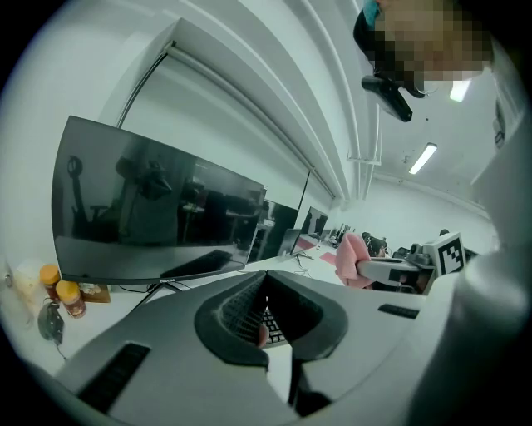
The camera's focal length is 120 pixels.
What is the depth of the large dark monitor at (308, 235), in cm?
102.6
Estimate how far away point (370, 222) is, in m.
2.939
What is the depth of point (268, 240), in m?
1.324
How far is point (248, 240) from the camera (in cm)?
49.5
